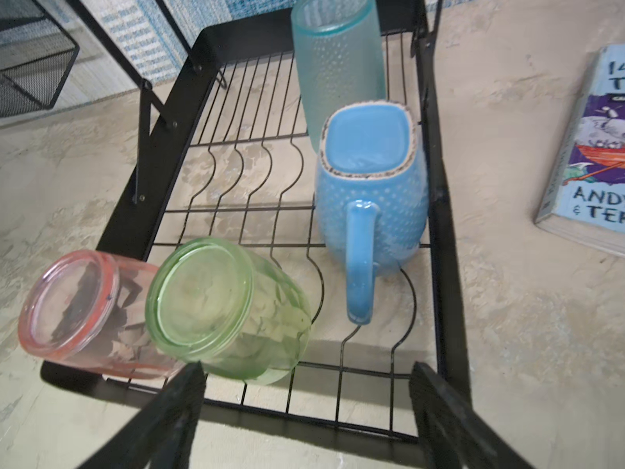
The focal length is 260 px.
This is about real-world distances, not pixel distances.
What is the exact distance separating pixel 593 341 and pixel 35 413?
0.491 meters

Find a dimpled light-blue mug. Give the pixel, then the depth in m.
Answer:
[374, 211], 0.140 m

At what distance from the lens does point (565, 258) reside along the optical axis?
21.5 centimetres

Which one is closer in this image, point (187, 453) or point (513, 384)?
point (187, 453)

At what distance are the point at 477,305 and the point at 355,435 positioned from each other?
5.18 inches

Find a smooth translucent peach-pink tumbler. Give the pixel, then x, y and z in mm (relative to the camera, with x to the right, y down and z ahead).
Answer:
(69,309), at (-150, 43, 159)

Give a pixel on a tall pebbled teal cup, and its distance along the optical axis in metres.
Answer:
(337, 68), 0.191 metres

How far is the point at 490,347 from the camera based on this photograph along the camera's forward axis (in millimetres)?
201

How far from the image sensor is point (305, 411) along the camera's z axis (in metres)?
0.206

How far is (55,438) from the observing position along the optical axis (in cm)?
24.4

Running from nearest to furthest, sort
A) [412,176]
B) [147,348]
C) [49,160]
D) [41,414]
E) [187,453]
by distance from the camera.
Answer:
[187,453], [412,176], [147,348], [41,414], [49,160]

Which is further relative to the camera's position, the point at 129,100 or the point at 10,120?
the point at 10,120

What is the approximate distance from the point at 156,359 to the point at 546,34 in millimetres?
507

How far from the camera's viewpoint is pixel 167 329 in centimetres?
14.0

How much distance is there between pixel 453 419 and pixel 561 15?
460mm

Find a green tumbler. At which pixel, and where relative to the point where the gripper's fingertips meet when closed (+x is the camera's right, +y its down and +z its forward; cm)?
(220, 309), offset (-4.8, -1.3, 4.4)

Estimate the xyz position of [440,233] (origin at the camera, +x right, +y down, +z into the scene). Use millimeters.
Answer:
(94, -1, 197)

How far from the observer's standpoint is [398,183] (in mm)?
131

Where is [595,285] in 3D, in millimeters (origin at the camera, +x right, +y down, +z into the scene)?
(213, 36, 204)

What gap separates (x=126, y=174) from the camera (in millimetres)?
382

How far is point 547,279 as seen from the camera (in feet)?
0.691
